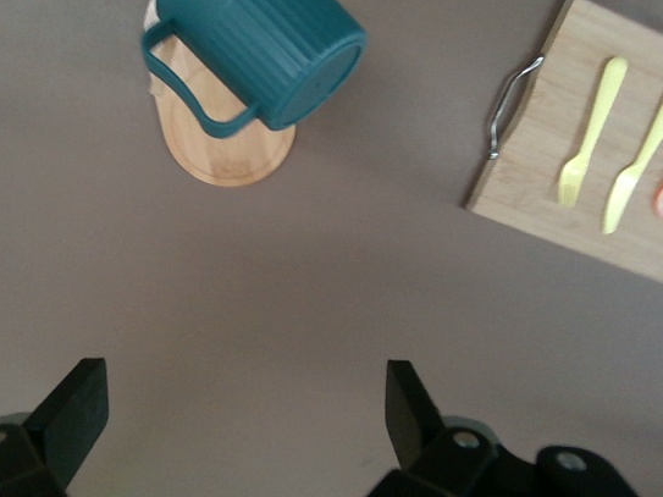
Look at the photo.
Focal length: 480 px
How far into the scene is the dark teal ribbed cup at pixel (241,1), counting from the camera? Roughly is fine.
=> 0.24 m
Up or down, and how much, to bring the fingers in line with the dark teal ribbed cup at pixel (241,1) in the wrist camera picture? Roughly is fine.
=> Up: 0.16 m
